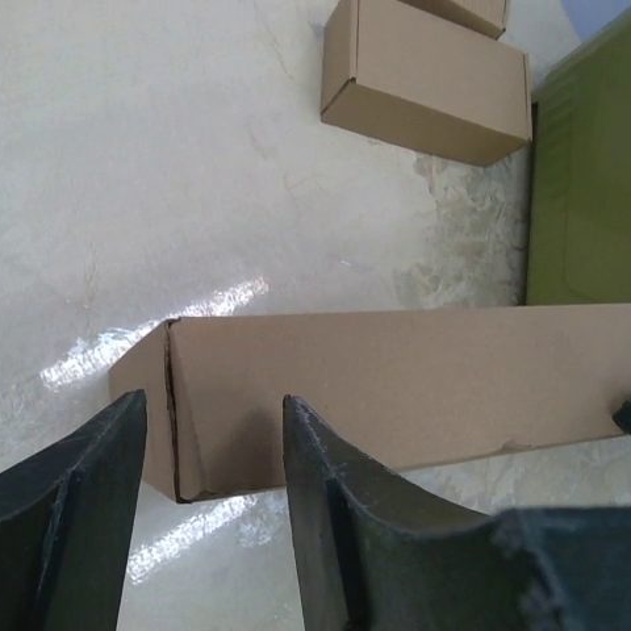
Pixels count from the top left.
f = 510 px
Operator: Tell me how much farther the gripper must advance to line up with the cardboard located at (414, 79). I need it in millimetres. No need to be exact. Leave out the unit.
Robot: 334
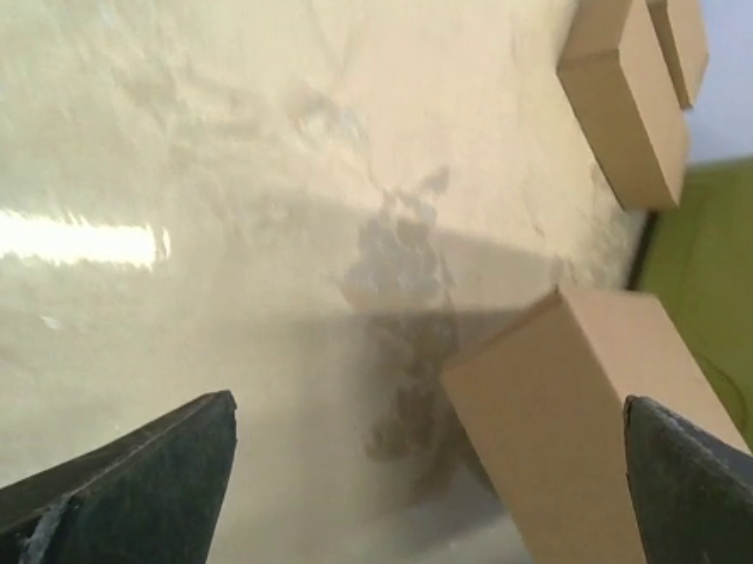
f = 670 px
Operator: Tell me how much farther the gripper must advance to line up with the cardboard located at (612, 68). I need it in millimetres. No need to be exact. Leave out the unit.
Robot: 389
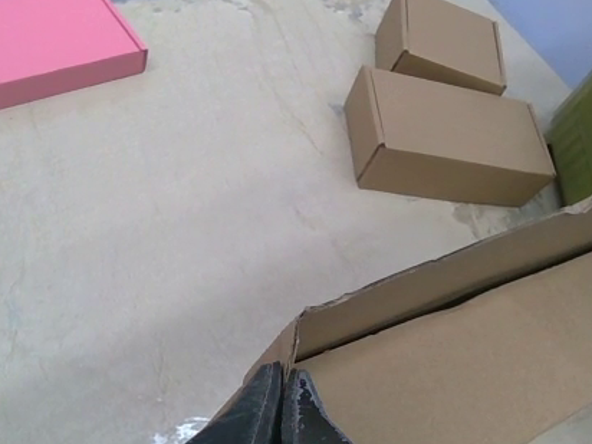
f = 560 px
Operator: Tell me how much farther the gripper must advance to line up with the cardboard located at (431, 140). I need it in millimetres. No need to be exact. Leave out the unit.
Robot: 328
